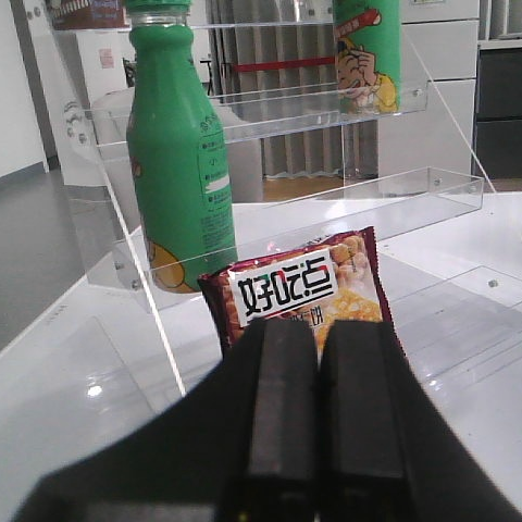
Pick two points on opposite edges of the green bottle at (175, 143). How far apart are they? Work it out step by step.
Real size ~ 6.4 cm
Endpoints: (130, 151), (223, 135)
Size in pixels = sqrt((223 - 130)**2 + (151 - 135)**2) = 94 px
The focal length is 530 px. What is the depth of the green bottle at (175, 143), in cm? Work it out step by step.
Depth = focal length * real size / size in pixels = 530 * 6.4 / 94 = 36.1 cm
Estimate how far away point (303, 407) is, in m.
0.08
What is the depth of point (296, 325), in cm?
11.2
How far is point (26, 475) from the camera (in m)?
0.37
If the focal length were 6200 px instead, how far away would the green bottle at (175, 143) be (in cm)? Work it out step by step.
Depth = focal length * real size / size in pixels = 6200 * 6.4 / 94 = 422.1 cm
